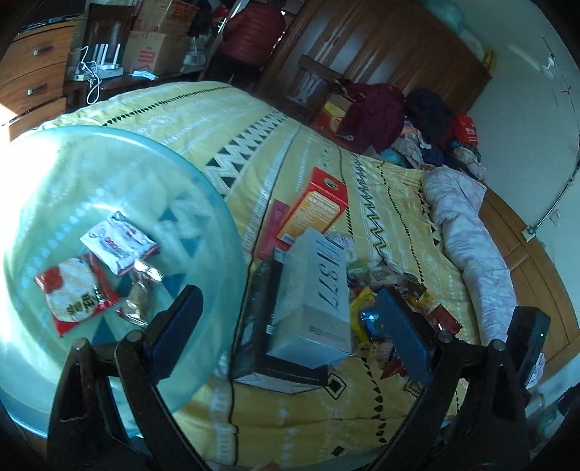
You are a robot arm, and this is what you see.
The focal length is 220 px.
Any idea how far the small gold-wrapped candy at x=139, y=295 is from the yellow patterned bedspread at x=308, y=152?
About 818 mm
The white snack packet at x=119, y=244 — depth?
About 234 mm
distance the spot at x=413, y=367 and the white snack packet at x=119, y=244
About 320 mm
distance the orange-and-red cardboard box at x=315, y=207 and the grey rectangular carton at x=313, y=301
About 194 mm
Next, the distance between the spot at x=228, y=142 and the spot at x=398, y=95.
About 1636 mm
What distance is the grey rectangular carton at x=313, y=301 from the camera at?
About 205 mm
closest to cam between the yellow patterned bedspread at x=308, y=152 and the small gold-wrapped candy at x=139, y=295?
The small gold-wrapped candy
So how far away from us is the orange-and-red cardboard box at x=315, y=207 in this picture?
About 366 mm
